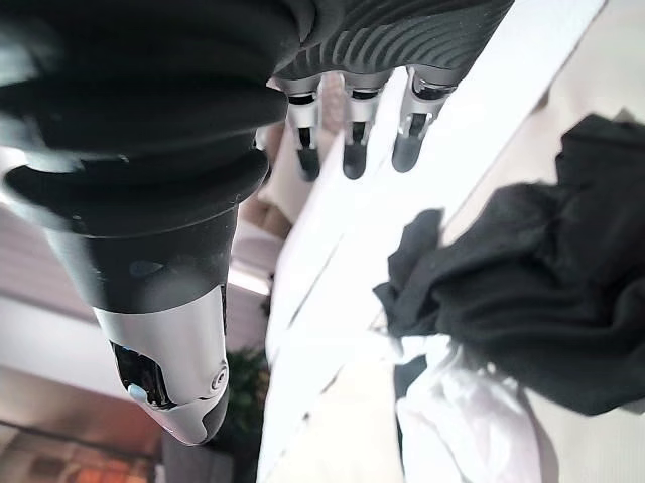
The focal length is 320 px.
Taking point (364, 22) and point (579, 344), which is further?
point (579, 344)

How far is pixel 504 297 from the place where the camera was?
28.4 cm

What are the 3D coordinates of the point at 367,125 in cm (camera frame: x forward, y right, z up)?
(14.5, 2.6, 5.8)

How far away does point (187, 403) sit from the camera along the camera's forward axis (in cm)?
7.8

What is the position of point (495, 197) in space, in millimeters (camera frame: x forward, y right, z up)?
(386, 222, 67)

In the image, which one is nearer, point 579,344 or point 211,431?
point 211,431

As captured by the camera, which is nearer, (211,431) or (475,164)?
(211,431)

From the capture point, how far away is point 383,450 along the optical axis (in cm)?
43.0

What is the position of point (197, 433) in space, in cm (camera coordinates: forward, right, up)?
(8.7, -3.1, -4.9)

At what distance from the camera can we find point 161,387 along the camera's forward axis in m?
0.073

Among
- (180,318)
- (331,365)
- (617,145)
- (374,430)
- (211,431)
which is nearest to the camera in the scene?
(180,318)

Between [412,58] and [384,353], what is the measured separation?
1.517 ft

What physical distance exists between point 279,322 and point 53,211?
3.346 feet

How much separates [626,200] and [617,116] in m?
0.125

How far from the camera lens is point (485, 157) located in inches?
18.17

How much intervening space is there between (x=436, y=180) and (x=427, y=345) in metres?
0.279

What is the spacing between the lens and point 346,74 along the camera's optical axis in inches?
4.00

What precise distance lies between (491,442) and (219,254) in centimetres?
32.8

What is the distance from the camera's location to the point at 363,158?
160 mm

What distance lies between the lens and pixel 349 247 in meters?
0.752

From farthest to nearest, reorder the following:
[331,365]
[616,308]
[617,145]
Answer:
[331,365]
[617,145]
[616,308]

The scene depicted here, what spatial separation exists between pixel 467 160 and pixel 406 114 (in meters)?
0.419

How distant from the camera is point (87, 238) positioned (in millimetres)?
50
